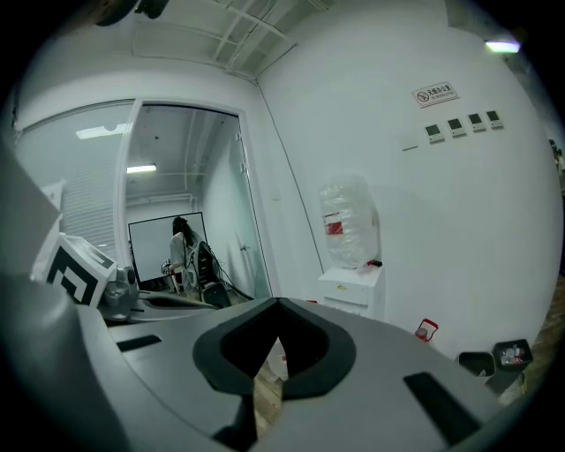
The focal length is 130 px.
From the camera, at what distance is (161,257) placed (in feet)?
6.015

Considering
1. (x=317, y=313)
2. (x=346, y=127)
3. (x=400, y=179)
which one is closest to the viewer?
(x=317, y=313)

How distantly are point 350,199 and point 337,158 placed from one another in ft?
1.222

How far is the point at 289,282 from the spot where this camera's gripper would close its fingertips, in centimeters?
113.3

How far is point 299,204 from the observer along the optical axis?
103.1cm

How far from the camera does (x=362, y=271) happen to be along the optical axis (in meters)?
0.601

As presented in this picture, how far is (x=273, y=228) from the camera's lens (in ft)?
3.673

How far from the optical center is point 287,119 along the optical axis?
0.964 meters

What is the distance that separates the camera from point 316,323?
6.4cm

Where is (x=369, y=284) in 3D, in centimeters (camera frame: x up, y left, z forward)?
(-24.2, -37.5, 49.3)

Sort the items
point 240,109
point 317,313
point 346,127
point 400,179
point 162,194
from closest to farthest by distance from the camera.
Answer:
point 317,313 < point 400,179 < point 346,127 < point 240,109 < point 162,194

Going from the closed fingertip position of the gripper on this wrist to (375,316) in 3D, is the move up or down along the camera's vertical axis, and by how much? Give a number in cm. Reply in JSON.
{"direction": "down", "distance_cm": 40.1}

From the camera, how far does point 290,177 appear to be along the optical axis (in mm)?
1043

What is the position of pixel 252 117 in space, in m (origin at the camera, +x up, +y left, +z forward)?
(1.129, 0.310, 1.109)

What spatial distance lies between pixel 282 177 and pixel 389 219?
0.868 meters

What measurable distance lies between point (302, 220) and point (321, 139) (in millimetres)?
611

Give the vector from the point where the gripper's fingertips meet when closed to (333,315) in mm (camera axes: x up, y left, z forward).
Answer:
(0, -38, -36)

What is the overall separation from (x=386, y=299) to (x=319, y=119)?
1.278 meters

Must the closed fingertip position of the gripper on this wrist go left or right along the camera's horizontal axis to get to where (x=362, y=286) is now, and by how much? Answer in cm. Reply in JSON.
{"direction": "right", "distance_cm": 36.0}

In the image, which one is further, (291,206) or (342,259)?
(291,206)

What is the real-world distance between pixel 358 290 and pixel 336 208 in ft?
1.301

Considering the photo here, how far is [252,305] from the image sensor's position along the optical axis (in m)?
0.090

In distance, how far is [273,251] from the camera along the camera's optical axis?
3.600 ft

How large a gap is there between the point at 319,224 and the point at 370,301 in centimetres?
59.2

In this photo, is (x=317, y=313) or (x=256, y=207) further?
(x=256, y=207)

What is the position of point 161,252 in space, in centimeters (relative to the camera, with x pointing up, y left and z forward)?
(-41.9, 211.2, 182.9)

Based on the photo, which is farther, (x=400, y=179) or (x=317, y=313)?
(x=400, y=179)
